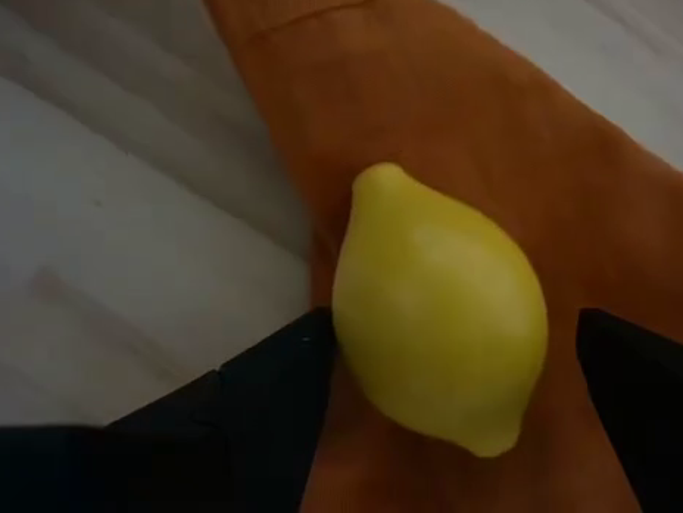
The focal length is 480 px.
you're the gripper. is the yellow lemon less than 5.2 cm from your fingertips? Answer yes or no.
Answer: Yes.
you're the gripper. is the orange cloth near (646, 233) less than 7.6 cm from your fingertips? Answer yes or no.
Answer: Yes.
